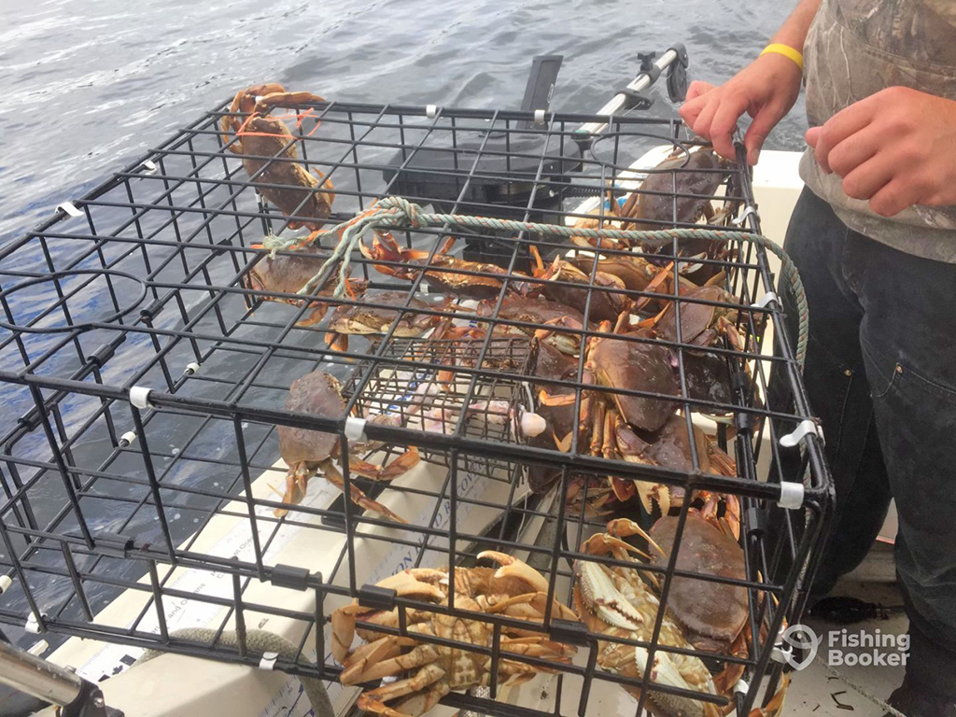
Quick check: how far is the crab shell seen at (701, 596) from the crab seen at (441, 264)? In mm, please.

They're about 463 mm apart.

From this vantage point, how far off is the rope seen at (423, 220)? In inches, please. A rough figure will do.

Approximately 37 in.

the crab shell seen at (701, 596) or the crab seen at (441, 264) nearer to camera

the crab shell

